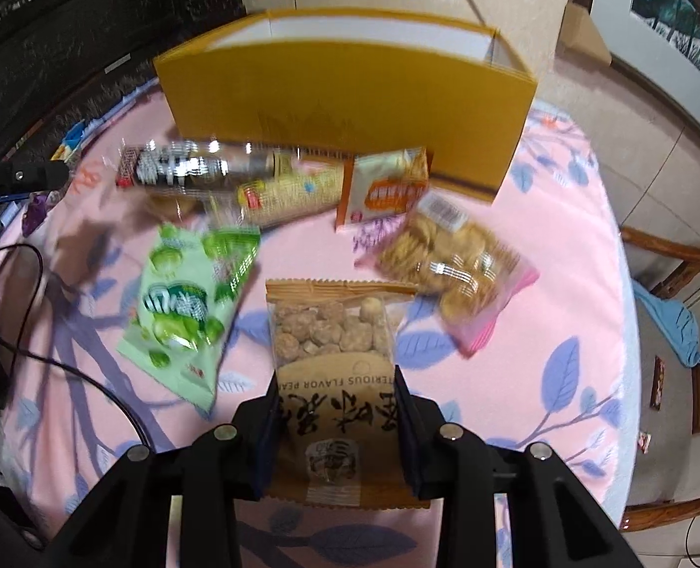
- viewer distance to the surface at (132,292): 19.6 cm
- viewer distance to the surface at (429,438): 7.6 cm
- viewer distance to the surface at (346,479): 8.9 cm
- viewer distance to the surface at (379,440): 9.2 cm
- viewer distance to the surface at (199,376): 15.7 cm
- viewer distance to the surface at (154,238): 22.4 cm
